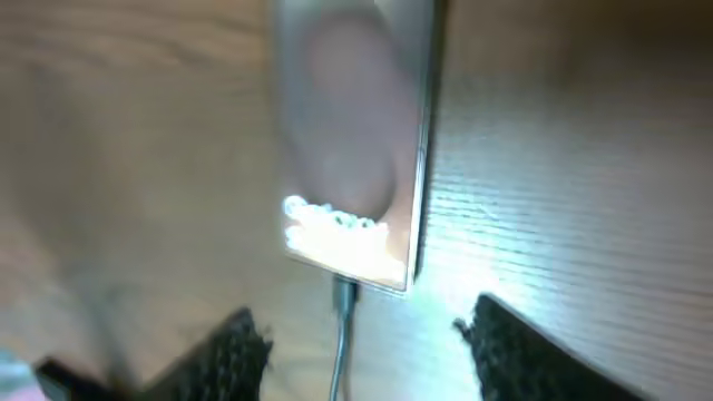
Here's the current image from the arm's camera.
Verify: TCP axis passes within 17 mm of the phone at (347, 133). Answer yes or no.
no

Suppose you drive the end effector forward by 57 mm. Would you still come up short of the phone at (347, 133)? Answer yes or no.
yes

